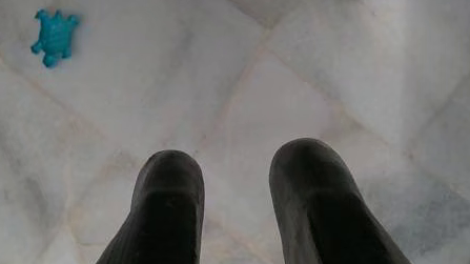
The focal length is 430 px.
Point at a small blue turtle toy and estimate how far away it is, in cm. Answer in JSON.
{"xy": [55, 35], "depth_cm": 68.6}
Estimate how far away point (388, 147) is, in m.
0.64
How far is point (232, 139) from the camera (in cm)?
66.4
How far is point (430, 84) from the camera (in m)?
0.64
